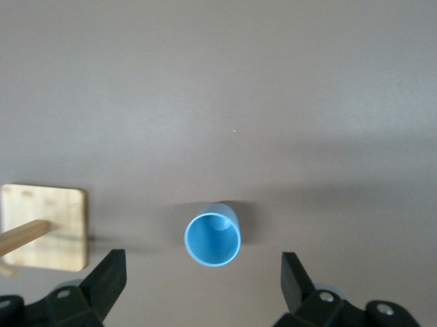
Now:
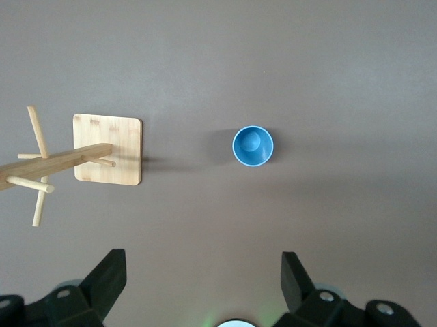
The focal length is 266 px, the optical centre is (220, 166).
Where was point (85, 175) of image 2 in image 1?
[18, 258]
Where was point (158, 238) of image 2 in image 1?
out of view
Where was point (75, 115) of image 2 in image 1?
[3, 186]
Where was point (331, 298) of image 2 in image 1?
on the gripper
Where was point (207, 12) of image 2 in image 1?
[159, 59]
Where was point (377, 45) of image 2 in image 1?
[380, 94]
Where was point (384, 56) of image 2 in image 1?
[390, 108]
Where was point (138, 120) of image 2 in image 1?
[79, 192]
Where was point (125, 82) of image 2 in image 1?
[64, 145]
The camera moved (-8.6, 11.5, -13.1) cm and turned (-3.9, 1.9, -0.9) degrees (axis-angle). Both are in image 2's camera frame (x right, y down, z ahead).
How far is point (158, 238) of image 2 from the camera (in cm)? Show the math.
Same point in image 1: out of view, so can't triangulate
Estimated depth ≈ 66.9 cm
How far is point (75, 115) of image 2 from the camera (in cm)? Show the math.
Same point in image 1: (3, 186)
Lens distortion: small
Without the rotation = (3, 186) rotated by (3.9, -1.9, 0.9) degrees = (-12, 165)
Shift in x = -12 - 75 = -87 px
Pixels from centre = -12 - 220 = -232 px
Depth = (focal length * move right - pixels from centre * move ahead) / shift = (266 * (-8.6) - (-232) * (-13.1)) / (-87) = (-2287.6 - 3039.2) / (-87) = -5326.8 / (-87) = 61.2 cm
